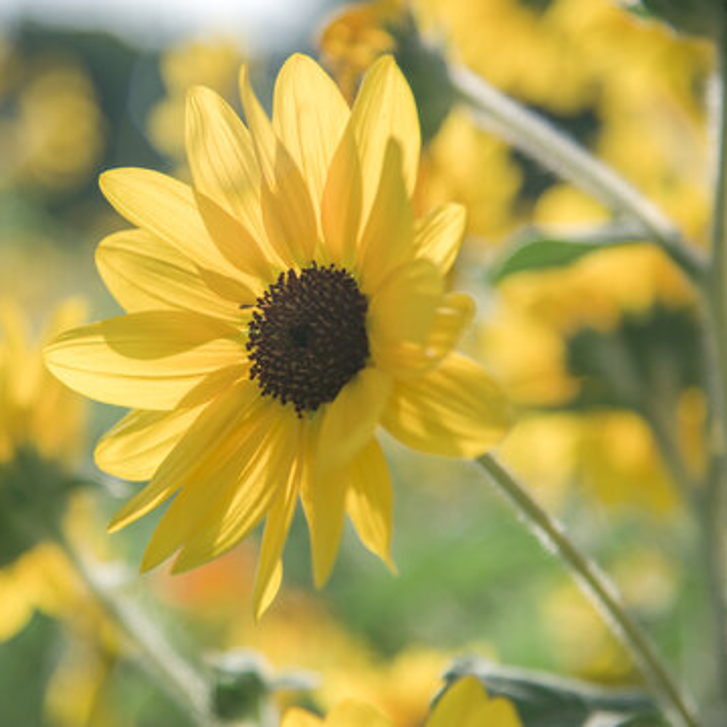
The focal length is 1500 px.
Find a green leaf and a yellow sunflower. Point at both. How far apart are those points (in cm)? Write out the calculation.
Green leaf: at (558, 249), depth: about 23.8 cm
Yellow sunflower: at (281, 326), depth: about 23.5 cm
Difference in the image plane: about 4.6 cm
Depth difference = 23.8 - 23.5 = 0.3 cm
Distance = sqrt(difference in the image plane^2 + depth difference^2) = sqrt(4.6^2 + 0.3^2) = 4.6 cm
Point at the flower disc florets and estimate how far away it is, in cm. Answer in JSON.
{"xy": [307, 336], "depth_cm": 23.2}
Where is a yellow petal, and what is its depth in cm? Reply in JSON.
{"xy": [144, 356], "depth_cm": 22.1}
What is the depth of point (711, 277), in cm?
22.7
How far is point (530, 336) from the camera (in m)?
0.334
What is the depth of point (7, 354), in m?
0.283
